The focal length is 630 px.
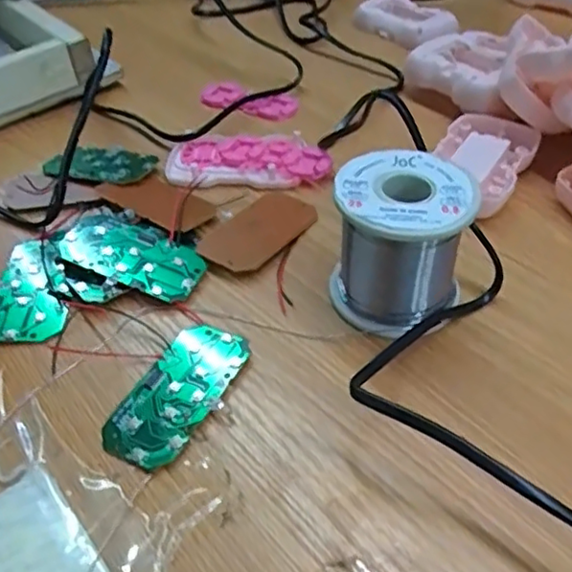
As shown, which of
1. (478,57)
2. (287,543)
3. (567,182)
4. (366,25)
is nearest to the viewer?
(287,543)

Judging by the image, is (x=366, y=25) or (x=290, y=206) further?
(x=366, y=25)

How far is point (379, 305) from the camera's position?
302 millimetres

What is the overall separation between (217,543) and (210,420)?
0.172 feet

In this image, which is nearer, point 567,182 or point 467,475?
point 467,475

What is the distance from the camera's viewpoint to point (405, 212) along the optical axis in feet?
0.864

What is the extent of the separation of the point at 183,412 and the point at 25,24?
418 millimetres

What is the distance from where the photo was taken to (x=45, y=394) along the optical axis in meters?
0.280

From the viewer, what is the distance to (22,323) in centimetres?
31.1

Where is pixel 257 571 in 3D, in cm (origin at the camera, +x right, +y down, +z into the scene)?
(-1.0, 9.9, 21.9)

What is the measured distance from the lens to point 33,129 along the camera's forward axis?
18.88 inches

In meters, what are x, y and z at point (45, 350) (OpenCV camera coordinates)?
(-0.114, 0.031, 0.300)

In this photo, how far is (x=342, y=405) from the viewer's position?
0.268 meters

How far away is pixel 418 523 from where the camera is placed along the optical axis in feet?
0.752

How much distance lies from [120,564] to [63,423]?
0.238 feet

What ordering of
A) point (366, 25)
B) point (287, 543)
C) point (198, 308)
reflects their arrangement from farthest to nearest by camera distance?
1. point (366, 25)
2. point (198, 308)
3. point (287, 543)

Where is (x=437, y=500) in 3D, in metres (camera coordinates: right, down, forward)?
(0.056, 0.080, 0.235)

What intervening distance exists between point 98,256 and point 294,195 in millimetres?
123

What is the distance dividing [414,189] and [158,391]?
0.142 meters

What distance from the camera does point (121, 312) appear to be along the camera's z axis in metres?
0.314

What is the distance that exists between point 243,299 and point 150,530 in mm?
124

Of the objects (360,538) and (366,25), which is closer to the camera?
(360,538)

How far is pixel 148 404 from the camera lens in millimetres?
270
